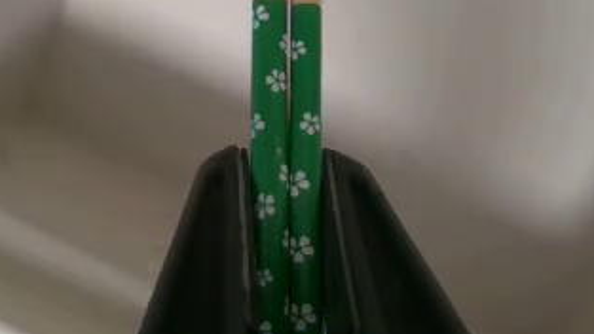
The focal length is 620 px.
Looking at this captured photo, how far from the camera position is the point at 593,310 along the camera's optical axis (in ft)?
1.014

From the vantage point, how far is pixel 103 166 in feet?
1.058

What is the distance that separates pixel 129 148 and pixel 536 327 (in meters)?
0.240

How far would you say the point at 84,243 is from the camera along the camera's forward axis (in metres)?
0.239

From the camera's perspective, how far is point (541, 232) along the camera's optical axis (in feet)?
1.067

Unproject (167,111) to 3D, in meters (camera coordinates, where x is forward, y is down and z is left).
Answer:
(0.335, -0.031, 0.071)

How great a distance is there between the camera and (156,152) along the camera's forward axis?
13.38 inches

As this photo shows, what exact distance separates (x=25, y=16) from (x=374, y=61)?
170 millimetres

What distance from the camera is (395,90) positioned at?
0.310m

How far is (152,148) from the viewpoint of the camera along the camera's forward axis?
34.0 centimetres

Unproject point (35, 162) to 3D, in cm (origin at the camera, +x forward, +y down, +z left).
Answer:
(28.7, -0.2, 12.6)

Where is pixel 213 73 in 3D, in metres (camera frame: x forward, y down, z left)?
(0.324, -0.049, 0.045)

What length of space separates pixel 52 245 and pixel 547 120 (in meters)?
0.233

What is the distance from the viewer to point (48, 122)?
0.339 metres

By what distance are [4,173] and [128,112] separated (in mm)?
90

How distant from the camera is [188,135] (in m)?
0.336
